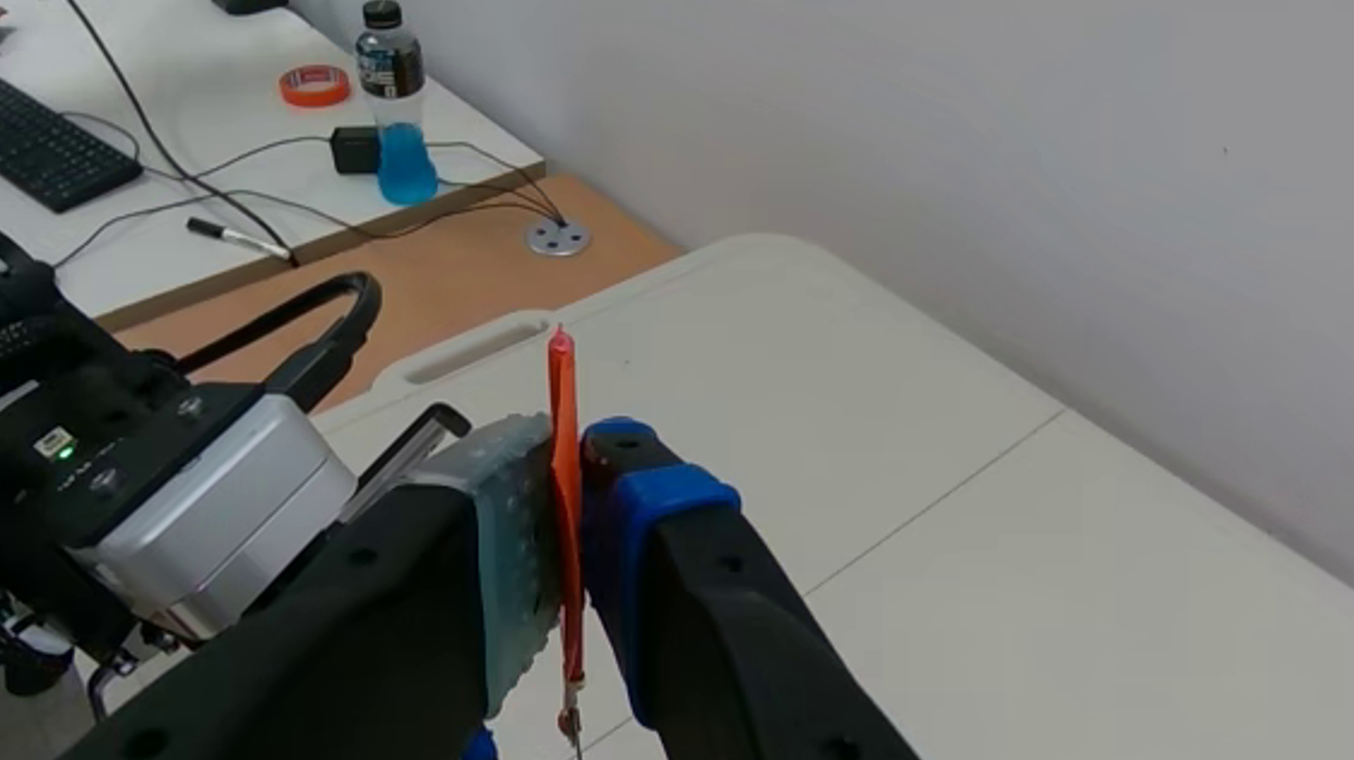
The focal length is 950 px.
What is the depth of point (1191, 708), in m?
0.457
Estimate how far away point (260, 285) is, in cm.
100.3
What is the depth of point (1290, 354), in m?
0.596
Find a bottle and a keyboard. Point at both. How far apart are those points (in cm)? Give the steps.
Bottle: at (393, 78), depth ~ 100.1 cm
Keyboard: at (34, 147), depth ~ 112.5 cm
Offset across the image ~ 47.4 cm
Depth offset = 112.5 - 100.1 = 12.4 cm
Straight-line distance = sqrt(offset across the image**2 + depth offset**2) = sqrt(47.4**2 + 12.4**2) = 49.0 cm
